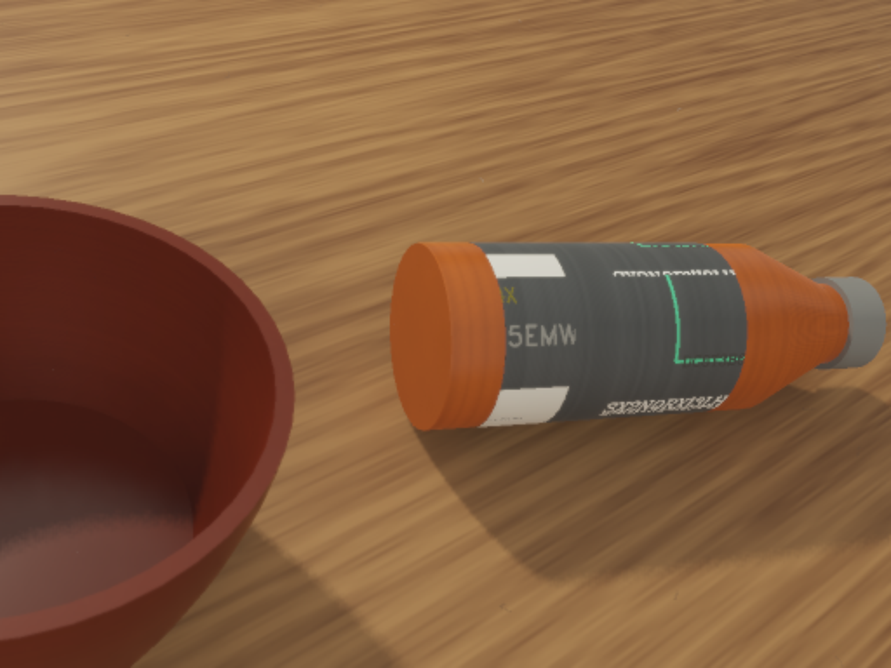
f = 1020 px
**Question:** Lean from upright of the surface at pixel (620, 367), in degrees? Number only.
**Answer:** 21

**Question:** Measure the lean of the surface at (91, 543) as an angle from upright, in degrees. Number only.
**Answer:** 90

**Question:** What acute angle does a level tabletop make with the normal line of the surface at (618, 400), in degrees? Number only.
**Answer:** 7

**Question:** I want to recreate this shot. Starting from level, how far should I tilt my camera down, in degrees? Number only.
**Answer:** 41

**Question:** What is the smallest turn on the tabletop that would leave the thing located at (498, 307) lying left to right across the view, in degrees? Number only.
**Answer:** 16

